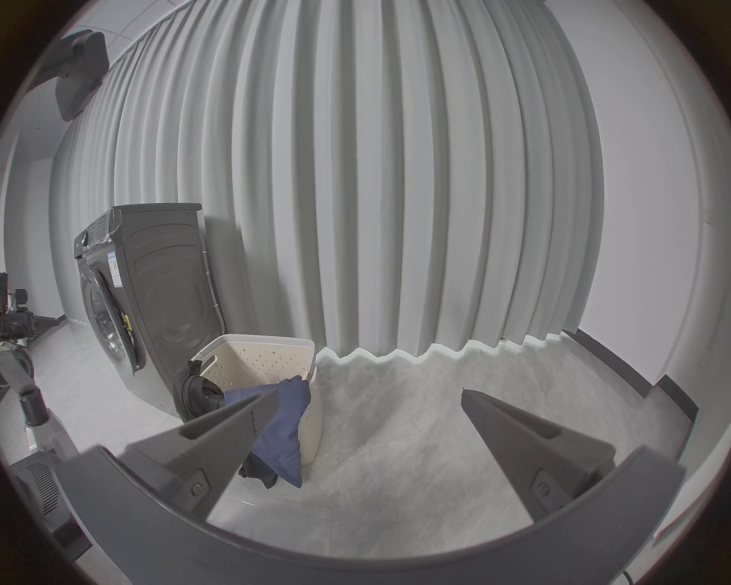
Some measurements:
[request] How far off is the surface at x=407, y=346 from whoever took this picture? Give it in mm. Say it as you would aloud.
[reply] one thousand eleven millimetres
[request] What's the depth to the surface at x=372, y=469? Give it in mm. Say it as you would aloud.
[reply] four hundred eighty-eight millimetres
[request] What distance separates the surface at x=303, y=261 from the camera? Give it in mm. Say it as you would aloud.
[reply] eight hundred fifty-six millimetres
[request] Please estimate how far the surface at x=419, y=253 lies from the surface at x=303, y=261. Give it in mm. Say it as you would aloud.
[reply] five hundred thirteen millimetres
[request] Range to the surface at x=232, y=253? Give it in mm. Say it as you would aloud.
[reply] eight hundred seventy-three millimetres
